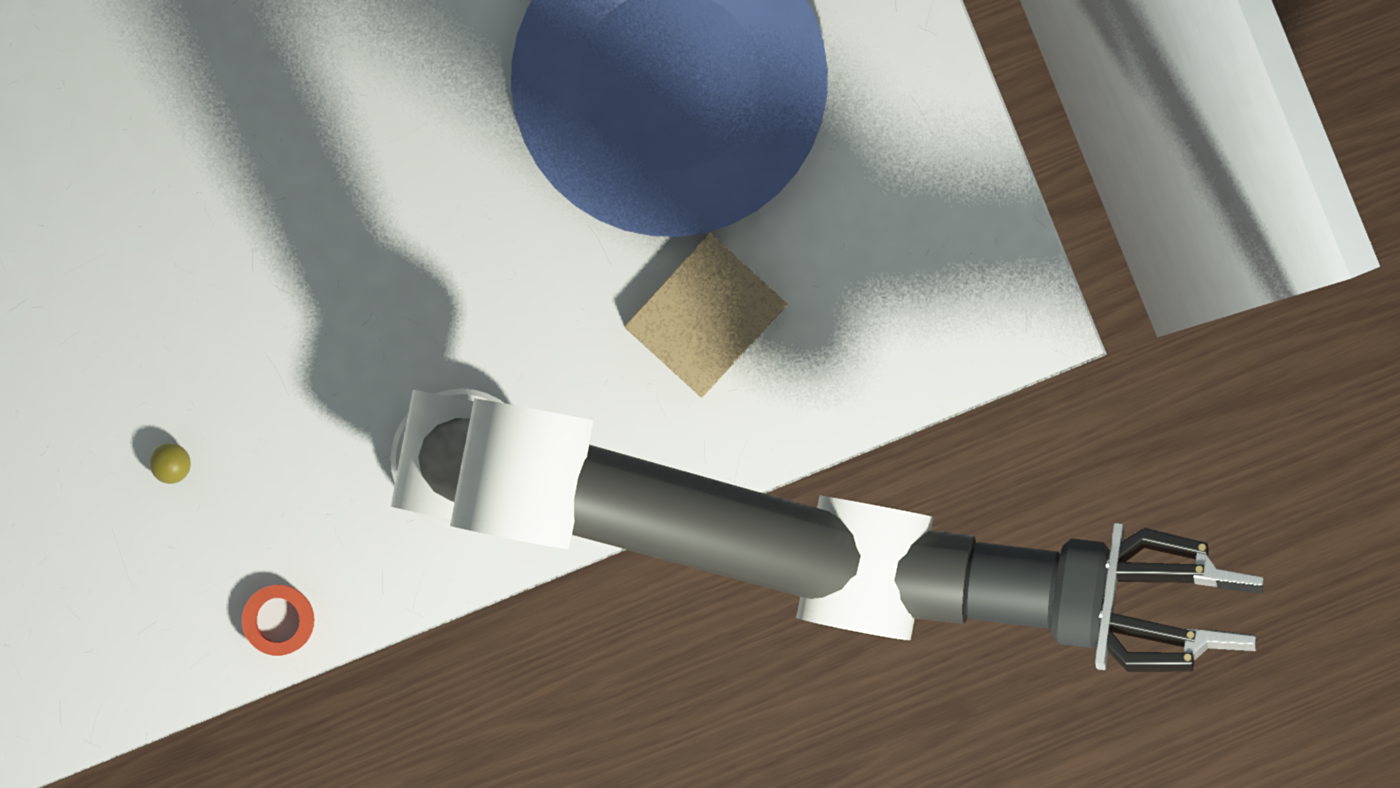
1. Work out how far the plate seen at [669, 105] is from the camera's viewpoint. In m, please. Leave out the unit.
3.68
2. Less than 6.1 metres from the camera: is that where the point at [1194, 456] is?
Yep.
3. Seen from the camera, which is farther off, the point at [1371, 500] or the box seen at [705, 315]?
point at [1371, 500]
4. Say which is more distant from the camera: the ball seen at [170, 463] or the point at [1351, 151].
point at [1351, 151]
